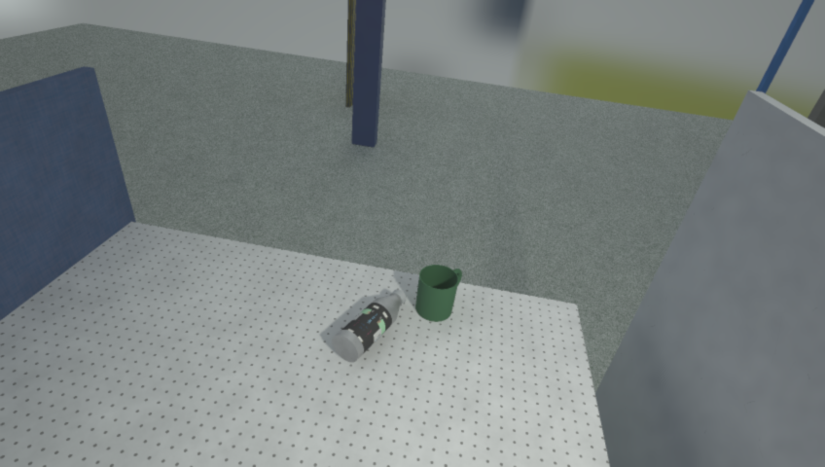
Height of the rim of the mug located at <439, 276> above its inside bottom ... 0.077 metres
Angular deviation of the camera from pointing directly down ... 57°
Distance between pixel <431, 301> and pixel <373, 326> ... 0.124 metres
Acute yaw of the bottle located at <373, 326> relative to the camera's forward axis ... 28°
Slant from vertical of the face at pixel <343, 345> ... 0°
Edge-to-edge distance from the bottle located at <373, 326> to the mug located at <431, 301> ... 0.020 metres
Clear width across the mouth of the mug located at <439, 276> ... 0.070 metres
